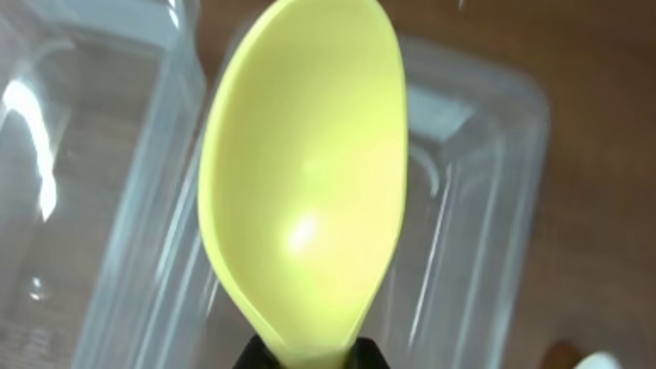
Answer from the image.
Can you tell how far the spot at pixel (619, 346) is from the camera (cm)? Leave out the unit.

31.2

How much extra depth does the spot at pixel (617, 149) have over the spot at pixel (266, 308) (cm)? Leave out the unit.

24.0

Work out how far the spot at pixel (185, 143) is from the spot at pixel (422, 24). Answer in cm. Leave out the unit.

15.8

Estimate how far from the lens the spot at pixel (461, 266) is. Answer in cm. Leave out the unit.

31.2

Can you tell how far the spot at pixel (428, 53) is from the camera (cm)? Leave out the unit.

32.8

Range to the spot at pixel (185, 143) (cm)? Leave out the unit.

31.1

Compute the depth of the spot at pixel (422, 24) in camera coordinates. Answer in cm. Leave out the unit.

33.0

